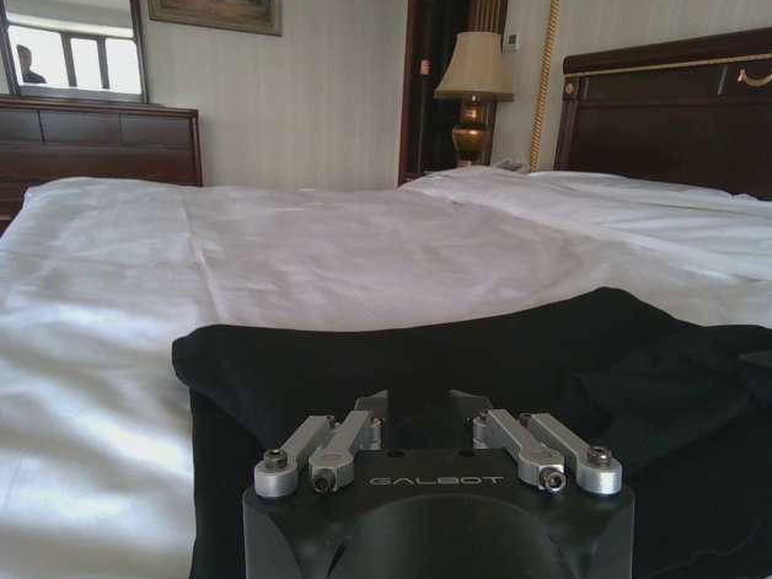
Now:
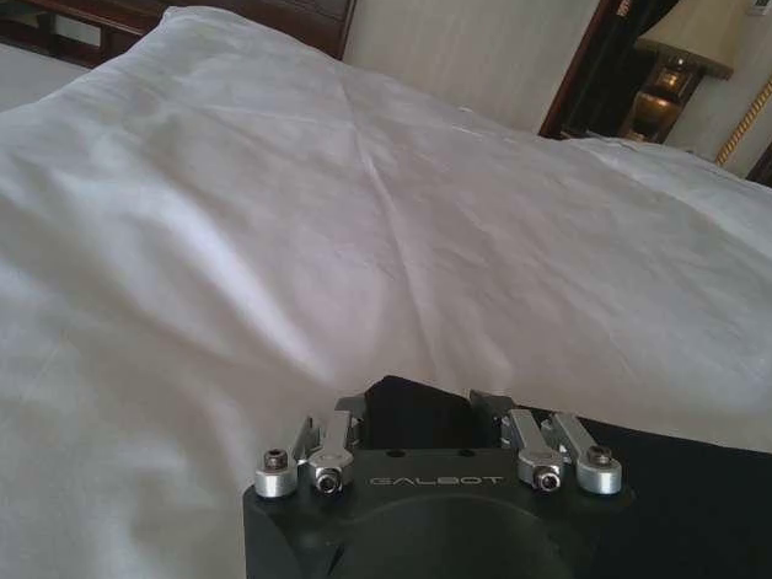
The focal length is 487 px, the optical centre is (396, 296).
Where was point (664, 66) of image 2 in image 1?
[465, 105]
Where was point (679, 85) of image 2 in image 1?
[481, 115]
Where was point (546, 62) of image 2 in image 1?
[381, 126]
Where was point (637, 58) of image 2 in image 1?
[451, 102]
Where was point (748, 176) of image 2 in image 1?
[554, 165]
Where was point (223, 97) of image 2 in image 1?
[88, 245]
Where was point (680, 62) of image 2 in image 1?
[473, 98]
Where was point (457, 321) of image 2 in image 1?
[245, 317]
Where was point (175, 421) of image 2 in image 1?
[84, 382]
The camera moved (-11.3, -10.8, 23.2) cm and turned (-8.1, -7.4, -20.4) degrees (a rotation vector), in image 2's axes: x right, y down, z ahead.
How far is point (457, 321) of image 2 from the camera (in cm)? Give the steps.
Match in image 1: (245, 317)
Lens distortion: small
With the camera's turn undone = (245, 317) rotated by (8.1, 7.4, 20.4) degrees = (323, 208)
Shift in x = 323 - 457 = -134 px
Pixels from centre = 323 - 396 = -73 px
Depth = (focal length · move right - pixels from centre · move ahead) / shift = (487 · (-11.3) - (-73) · 23.2) / (-134) = (-5503.1 - (-1693.6)) / (-134) = -3809.5 / (-134) = 28.4 cm
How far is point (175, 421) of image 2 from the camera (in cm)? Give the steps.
Match in image 1: (84, 382)
Lens distortion: small
With the camera's turn undone = (84, 382) rotated by (8.1, 7.4, 20.4) degrees = (167, 215)
Shift in y = 215 - 421 = -206 px
Pixels from centre = 215 - 296 = -81 px
Depth = (focal length · move down - pixels from centre · move ahead) / shift = (487 · (-10.8) - (-81) · 23.2) / (-206) = (-5259.6 - (-1879.2)) / (-206) = -3380.4 / (-206) = 16.4 cm
